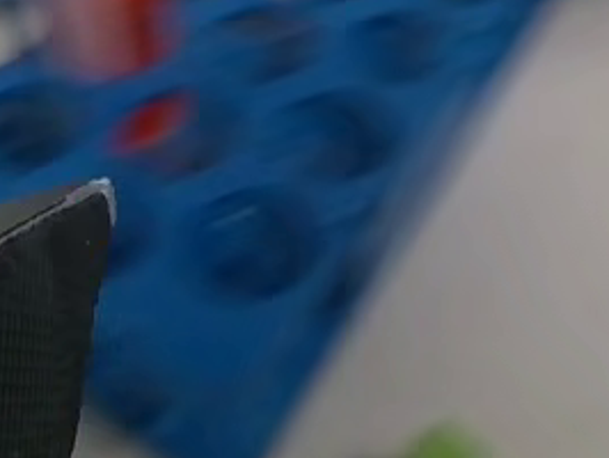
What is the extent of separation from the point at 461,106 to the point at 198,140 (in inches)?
2.59

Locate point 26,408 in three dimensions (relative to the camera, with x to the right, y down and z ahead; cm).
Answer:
(-2.3, 1.5, 7.9)

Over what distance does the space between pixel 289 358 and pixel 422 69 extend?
7.9 cm

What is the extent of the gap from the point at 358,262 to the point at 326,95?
41mm

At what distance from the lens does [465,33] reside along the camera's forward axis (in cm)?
22.7

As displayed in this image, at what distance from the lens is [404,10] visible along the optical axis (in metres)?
0.232

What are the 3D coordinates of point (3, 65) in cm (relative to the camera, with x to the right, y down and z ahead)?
(-7.4, -4.1, 22.1)

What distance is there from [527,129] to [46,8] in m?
0.140

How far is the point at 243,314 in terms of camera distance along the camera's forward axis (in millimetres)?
179

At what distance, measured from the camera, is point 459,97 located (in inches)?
8.62

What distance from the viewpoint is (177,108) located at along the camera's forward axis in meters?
0.219

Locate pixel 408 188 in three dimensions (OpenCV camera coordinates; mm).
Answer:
(25, -10, 215)

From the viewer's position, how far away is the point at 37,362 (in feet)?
0.269

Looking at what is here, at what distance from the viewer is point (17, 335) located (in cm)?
7.8

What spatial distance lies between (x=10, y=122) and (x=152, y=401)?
0.074 metres

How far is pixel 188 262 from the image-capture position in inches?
7.34

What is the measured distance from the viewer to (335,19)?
0.229 meters
